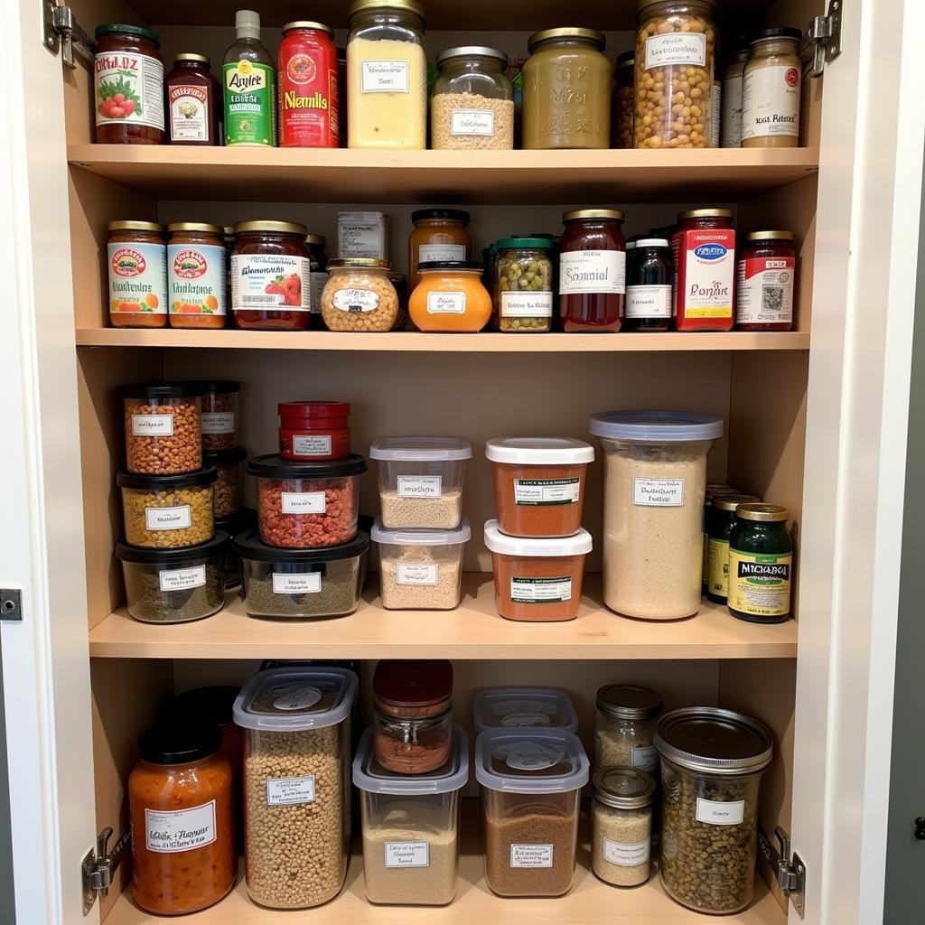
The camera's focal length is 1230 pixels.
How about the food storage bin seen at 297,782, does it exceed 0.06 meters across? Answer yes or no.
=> yes
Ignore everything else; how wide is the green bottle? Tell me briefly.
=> Something like 0.06 meters.
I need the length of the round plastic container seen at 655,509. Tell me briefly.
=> I'd say 0.23 meters.
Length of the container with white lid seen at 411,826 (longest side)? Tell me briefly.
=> close to 0.20 meters
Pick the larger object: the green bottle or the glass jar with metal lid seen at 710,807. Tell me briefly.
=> It's the glass jar with metal lid.
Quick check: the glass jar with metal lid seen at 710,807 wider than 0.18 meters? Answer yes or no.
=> no
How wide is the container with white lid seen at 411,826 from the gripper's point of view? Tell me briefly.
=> 0.11 meters or so.
